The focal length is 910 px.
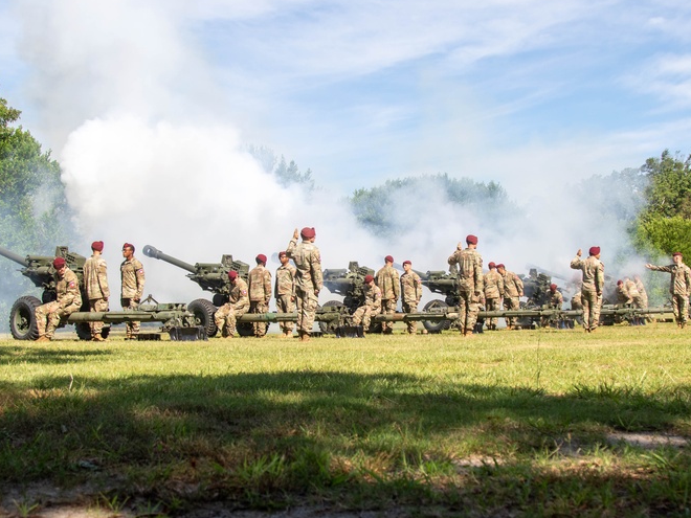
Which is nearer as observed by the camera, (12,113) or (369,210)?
(12,113)

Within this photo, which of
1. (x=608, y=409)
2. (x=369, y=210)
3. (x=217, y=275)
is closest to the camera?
(x=608, y=409)

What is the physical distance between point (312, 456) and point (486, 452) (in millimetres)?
907

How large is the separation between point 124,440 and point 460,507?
1995 mm

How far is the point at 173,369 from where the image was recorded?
8.83m

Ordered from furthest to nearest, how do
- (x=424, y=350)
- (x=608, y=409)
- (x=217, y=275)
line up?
(x=217, y=275)
(x=424, y=350)
(x=608, y=409)

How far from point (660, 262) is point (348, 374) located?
178ft

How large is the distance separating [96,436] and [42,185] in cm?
3502

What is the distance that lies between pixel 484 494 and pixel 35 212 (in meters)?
36.9

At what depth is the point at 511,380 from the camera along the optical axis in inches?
300

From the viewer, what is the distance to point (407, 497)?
3.68 meters

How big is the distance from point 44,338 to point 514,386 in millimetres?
13729

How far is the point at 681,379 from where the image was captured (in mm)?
7589

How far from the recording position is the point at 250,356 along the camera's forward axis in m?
11.2

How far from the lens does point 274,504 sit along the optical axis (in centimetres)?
361

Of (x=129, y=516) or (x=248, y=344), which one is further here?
(x=248, y=344)

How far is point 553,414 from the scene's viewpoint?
5.56 m

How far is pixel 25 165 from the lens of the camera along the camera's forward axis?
3671 cm

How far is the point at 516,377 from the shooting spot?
7859 millimetres

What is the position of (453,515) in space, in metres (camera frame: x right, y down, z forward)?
(0.41, 0.98, 3.43)

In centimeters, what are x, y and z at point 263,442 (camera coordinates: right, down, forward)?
(-42, 94, 464)

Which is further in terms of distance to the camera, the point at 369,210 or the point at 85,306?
the point at 369,210

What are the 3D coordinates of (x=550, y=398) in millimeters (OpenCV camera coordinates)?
(1474, 1003, 6484)
